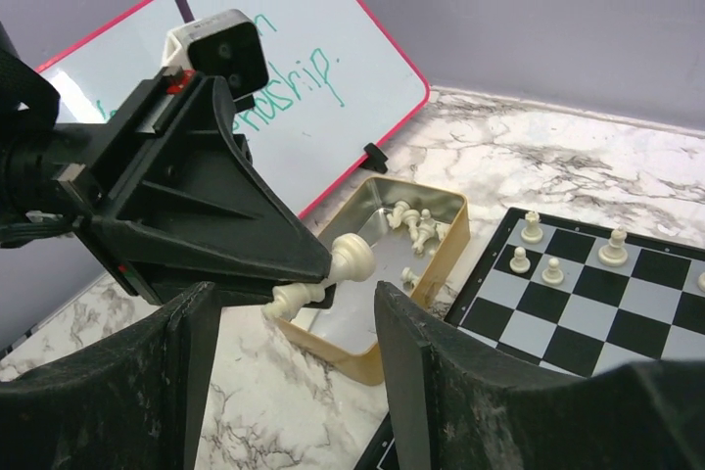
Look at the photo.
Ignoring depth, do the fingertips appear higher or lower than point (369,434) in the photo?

higher

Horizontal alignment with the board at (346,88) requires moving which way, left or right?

right

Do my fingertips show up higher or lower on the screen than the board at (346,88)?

lower

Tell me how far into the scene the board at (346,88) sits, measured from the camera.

53.1cm

